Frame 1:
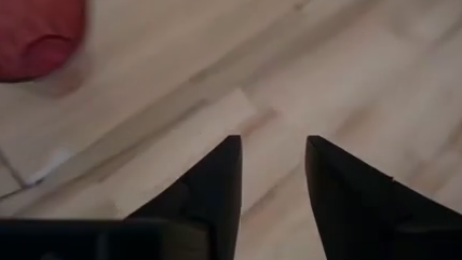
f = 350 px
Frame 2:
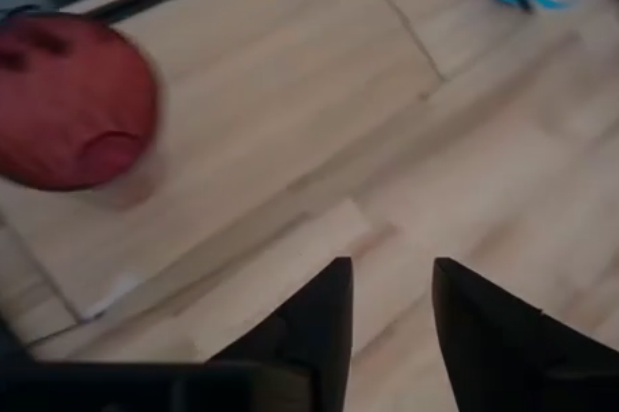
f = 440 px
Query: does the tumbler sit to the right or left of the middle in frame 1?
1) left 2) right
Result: 1
